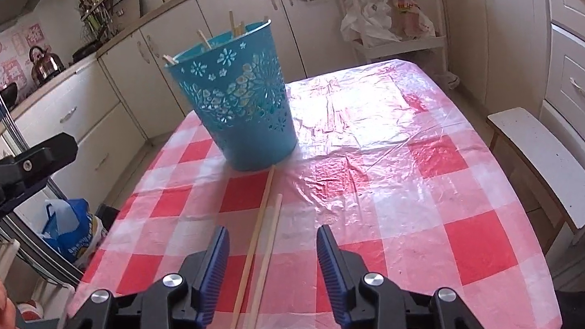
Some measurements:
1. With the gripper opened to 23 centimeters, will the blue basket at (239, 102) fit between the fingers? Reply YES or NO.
YES
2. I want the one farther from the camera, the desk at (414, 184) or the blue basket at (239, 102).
The blue basket
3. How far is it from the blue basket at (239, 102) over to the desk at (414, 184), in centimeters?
19.1 centimeters
